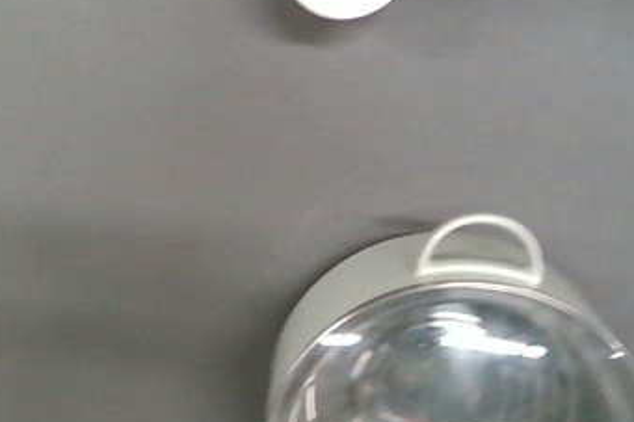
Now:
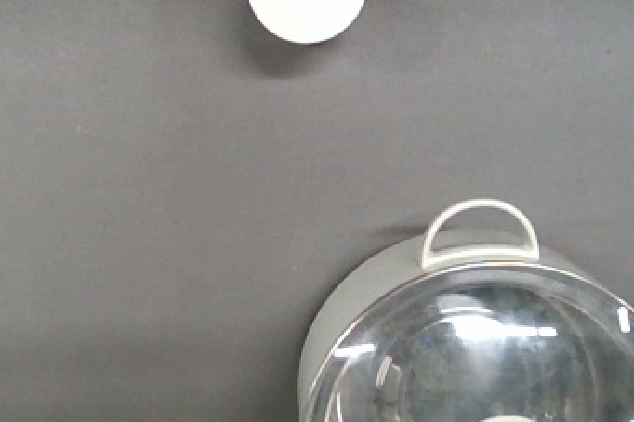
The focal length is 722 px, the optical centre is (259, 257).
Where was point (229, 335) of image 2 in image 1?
[212, 300]
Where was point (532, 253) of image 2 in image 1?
[534, 278]
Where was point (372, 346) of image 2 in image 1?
[354, 340]
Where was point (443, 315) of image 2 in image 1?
[432, 318]
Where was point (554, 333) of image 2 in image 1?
[541, 356]
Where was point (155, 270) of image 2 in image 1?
[145, 223]
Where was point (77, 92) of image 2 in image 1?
[88, 25]
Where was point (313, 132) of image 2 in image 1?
[329, 107]
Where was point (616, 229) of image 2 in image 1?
[624, 256]
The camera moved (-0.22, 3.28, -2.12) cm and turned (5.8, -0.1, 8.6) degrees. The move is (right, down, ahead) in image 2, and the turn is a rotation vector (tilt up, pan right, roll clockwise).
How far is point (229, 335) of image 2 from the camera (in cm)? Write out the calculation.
Same point in image 1: (212, 300)
Lens distortion: small
Corrected for the turn = (212, 300) rotated by (-5.8, 0.1, -8.6) degrees = (225, 380)
Disparity in y = 380 − 335 = 45 px
Pixels from centre = 380 − 257 = 123 px
Depth = (focal length × move down − pixels from centre × move ahead) ÷ disparity = (722 × 3.28 − 123 × (-2.12)) ÷ 45 = (2368.16 − (-260.76)) ÷ 45 = 2628.92 ÷ 45 = 58.4 cm
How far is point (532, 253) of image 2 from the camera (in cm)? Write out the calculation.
Same point in image 1: (534, 278)
Lens distortion: small
Corrected for the turn = (534, 278) rotated by (-5.8, 0.1, -8.6) degrees = (542, 309)
Disparity in y = 309 − 253 = 56 px
Pixels from centre = 309 − 257 = 52 px
Depth = (focal length × move down − pixels from centre × move ahead) ÷ disparity = (722 × 3.28 − 52 × (-2.12)) ÷ 56 = (2368.16 − (-110.24)) ÷ 56 = 2478.4 ÷ 56 = 44.3 cm
